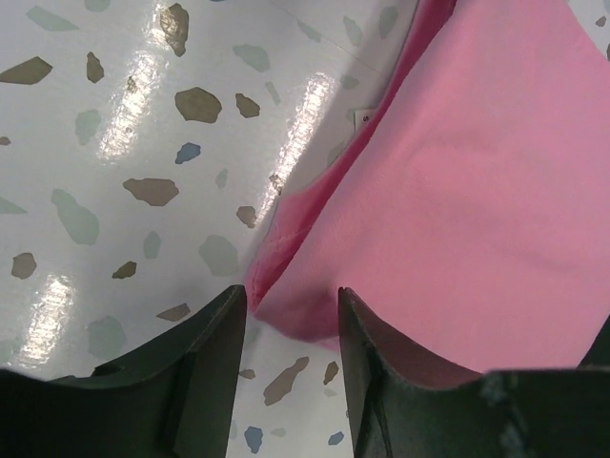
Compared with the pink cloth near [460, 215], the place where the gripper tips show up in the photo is lower.
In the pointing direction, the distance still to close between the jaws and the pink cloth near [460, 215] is 0.041 m.
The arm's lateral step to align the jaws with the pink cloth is 0.079 m to the right.
